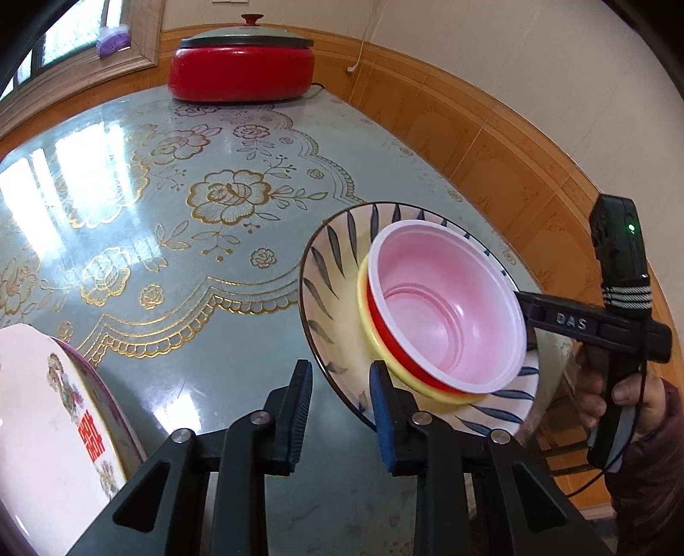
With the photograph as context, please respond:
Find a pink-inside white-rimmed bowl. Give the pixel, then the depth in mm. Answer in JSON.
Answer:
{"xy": [445, 308], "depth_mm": 181}

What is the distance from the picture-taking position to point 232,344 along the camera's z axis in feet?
0.52

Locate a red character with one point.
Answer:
(91, 436)

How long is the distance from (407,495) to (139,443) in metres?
0.17

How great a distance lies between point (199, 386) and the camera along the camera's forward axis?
13.8 cm

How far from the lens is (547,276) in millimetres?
789

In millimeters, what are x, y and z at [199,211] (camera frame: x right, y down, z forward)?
(-130, -79, 208)

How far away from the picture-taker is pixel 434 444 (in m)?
0.06

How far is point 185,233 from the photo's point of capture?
0.19 m

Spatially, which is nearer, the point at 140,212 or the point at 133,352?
the point at 133,352

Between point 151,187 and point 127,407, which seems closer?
point 127,407

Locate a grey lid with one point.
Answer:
[246, 32]

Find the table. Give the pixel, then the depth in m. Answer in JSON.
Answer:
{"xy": [193, 257], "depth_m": 0.183}

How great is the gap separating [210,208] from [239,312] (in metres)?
0.12

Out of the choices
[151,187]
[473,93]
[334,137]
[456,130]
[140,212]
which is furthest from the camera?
[456,130]

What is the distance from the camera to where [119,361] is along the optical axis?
0.410 ft

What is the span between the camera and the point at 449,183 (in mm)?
382

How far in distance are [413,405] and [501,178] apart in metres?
1.09

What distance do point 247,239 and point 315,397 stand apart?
0.447 ft

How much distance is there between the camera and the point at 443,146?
0.99 metres

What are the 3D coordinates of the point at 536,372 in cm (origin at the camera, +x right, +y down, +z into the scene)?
(13.5, 5.1, 13.8)
